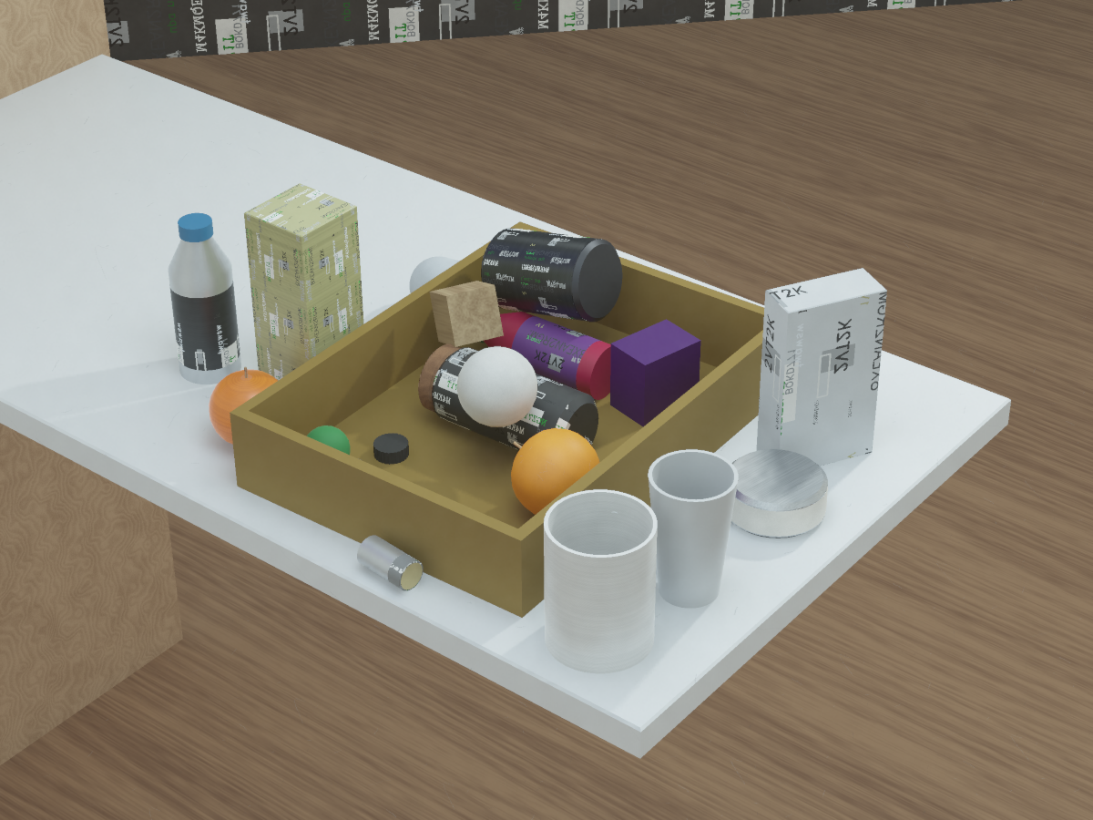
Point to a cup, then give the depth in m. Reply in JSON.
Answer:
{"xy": [691, 523], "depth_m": 1.679}

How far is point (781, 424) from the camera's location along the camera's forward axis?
1.85 m

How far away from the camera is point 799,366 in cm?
182.5

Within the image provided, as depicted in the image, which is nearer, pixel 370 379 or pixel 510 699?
pixel 370 379

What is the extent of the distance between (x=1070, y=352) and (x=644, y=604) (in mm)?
2217

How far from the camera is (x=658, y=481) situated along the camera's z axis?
1716 millimetres

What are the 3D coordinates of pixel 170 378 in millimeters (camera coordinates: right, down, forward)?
(-341, -29, 2014)

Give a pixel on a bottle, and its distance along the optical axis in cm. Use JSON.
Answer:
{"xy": [557, 353], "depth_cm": 196.3}

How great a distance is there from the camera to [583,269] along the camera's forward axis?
1.94 metres

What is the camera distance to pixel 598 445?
1.92 m

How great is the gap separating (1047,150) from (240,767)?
86.89 inches

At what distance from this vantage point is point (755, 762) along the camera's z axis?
113.50 inches

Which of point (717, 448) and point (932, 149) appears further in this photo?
point (932, 149)

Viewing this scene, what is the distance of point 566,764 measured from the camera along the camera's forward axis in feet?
9.45

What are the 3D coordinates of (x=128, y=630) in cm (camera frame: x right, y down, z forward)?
(-56.4, 29.7, 299.8)

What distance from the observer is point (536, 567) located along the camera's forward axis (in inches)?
67.65

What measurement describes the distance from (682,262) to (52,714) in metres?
1.52

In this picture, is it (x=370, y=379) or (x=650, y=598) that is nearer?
(x=650, y=598)

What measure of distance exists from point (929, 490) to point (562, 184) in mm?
2381
